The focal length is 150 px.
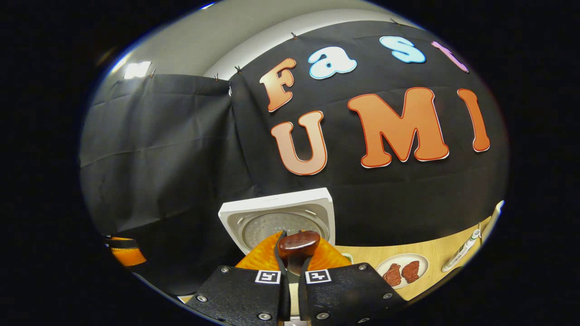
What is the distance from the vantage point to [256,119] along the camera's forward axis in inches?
31.07

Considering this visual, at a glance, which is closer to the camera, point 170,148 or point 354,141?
point 354,141

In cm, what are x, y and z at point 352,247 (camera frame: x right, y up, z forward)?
(25.7, -39.1, 48.2)

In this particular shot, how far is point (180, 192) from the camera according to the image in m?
0.623

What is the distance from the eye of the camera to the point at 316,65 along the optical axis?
501 mm

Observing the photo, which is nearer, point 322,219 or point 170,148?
point 322,219

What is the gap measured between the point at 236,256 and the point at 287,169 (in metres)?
0.767

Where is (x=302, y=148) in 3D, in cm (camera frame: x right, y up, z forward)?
(5.1, 9.0, 63.5)

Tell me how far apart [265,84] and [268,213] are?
766 mm

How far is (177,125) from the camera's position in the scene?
0.660 metres

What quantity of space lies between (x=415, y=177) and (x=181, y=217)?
1.098 metres

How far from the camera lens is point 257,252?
0.315 ft

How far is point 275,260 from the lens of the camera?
8.7 centimetres

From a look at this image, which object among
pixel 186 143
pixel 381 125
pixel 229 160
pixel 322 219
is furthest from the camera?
pixel 229 160

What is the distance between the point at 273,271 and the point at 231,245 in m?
0.956

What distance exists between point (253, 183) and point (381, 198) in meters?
0.720

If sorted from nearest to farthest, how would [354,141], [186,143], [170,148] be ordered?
[354,141] → [170,148] → [186,143]

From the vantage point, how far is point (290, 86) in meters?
0.609

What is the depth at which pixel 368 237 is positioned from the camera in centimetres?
51.1

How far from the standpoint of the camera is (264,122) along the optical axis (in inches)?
29.42

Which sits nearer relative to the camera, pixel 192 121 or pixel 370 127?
pixel 370 127

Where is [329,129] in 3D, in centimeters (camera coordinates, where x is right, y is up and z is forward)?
(15.2, 16.7, 54.6)
